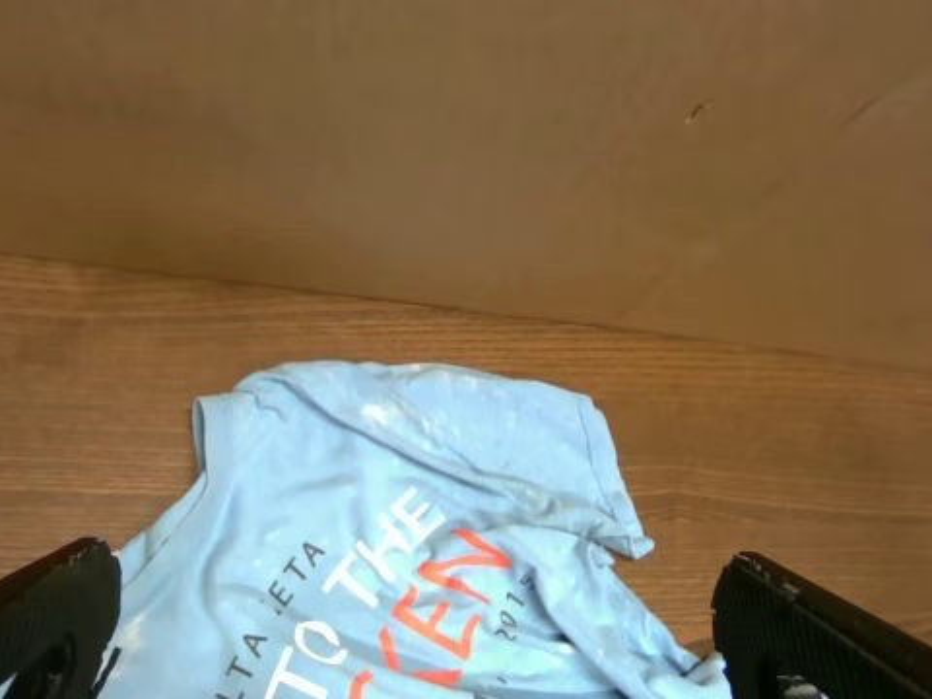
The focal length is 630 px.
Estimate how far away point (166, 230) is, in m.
0.41
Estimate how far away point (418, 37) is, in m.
0.29
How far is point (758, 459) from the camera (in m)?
0.56
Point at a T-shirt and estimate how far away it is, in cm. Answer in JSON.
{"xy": [373, 562], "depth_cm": 40.6}
